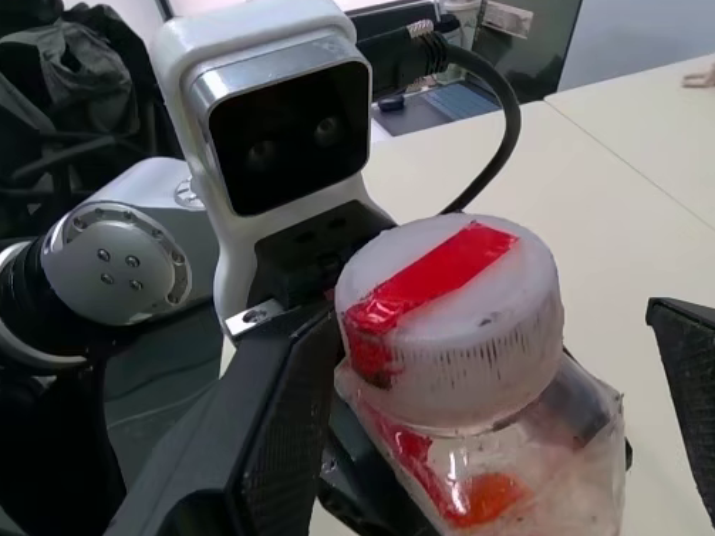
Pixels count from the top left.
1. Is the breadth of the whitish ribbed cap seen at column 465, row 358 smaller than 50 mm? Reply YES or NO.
YES.
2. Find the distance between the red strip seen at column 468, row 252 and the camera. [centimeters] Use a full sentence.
From the lens, the red strip seen at column 468, row 252 is about 9.3 cm away.
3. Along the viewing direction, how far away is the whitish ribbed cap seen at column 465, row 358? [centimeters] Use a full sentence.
The whitish ribbed cap seen at column 465, row 358 appears at a camera distance of 8.2 cm.
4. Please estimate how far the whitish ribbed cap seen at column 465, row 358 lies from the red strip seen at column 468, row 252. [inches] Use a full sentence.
The 3D distance between the whitish ribbed cap seen at column 465, row 358 and the red strip seen at column 468, row 252 comes to 0.8 in.
